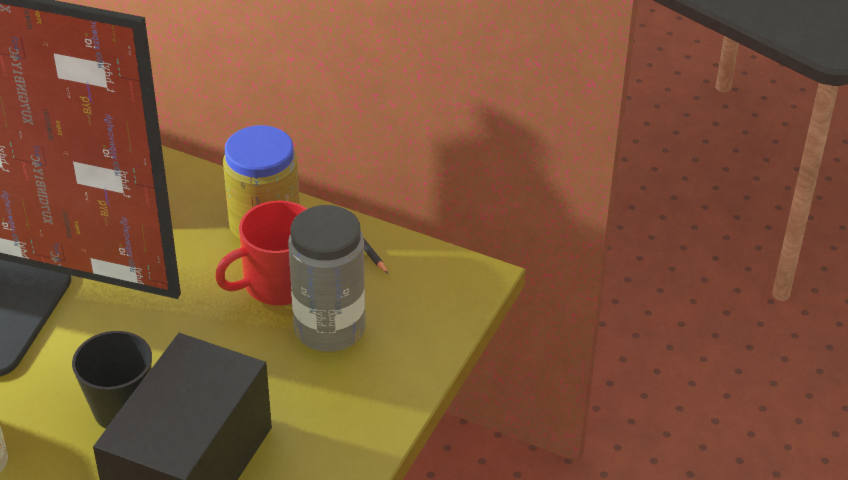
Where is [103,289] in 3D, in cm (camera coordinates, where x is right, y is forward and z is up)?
(-34.4, 174.6, -5.3)

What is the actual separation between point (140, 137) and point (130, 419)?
257 millimetres

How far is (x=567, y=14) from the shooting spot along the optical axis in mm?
1853

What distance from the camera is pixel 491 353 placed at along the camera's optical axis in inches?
90.04

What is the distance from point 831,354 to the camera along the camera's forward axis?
2.512m

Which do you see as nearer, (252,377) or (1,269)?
(252,377)

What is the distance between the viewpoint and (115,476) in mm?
1481

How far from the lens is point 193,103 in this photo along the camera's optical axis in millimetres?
2238

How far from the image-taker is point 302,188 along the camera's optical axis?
224.7cm

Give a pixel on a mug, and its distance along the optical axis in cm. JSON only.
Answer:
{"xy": [262, 264], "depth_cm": 169.3}

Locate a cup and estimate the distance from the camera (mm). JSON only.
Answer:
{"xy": [111, 369], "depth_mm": 1620}

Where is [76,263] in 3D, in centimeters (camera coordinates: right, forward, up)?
(-34.5, 161.6, -2.3)

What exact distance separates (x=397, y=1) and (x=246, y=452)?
2.117 feet

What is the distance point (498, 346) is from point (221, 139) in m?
0.481

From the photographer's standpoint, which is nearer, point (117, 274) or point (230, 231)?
point (117, 274)

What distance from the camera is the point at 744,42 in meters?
2.359

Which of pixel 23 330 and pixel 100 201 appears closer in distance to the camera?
pixel 100 201

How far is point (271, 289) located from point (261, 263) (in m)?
0.037

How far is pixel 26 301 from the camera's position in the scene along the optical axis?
1717mm
